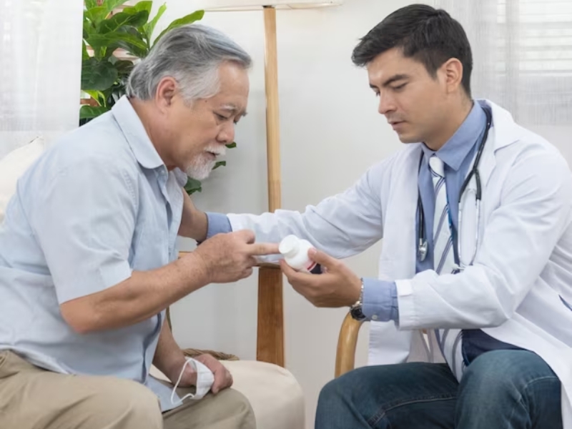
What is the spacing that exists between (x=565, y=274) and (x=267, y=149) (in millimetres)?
1169

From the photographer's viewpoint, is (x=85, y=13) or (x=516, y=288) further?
(x=85, y=13)

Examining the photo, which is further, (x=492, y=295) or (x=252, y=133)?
(x=252, y=133)

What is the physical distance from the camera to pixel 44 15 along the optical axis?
2.55 m

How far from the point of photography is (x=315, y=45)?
9.09 ft

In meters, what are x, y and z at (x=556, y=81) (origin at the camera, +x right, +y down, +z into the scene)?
(0.82, -0.41, 2.46)

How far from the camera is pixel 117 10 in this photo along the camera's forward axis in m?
2.90

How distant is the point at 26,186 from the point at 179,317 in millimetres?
1558

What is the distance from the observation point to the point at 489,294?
62.6 inches

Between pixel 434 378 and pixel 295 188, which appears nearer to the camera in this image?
pixel 434 378

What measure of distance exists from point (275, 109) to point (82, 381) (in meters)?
1.41

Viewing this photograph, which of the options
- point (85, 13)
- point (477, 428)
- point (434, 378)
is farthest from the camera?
point (85, 13)

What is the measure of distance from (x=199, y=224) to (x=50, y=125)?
841mm

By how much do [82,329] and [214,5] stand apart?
54.6 inches

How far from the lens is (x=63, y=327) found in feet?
4.82

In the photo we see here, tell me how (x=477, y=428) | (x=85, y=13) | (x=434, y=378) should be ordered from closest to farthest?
1. (x=477, y=428)
2. (x=434, y=378)
3. (x=85, y=13)

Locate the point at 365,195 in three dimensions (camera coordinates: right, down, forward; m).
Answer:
(0.20, -0.05, 2.09)

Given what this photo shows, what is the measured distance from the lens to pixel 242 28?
2.83m

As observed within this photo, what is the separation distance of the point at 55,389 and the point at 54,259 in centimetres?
22

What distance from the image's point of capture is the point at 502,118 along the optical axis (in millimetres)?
1834

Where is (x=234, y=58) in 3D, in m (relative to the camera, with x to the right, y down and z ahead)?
(-0.10, -0.31, 1.63)

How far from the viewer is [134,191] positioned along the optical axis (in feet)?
4.92

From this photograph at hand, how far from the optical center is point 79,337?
1.48 meters
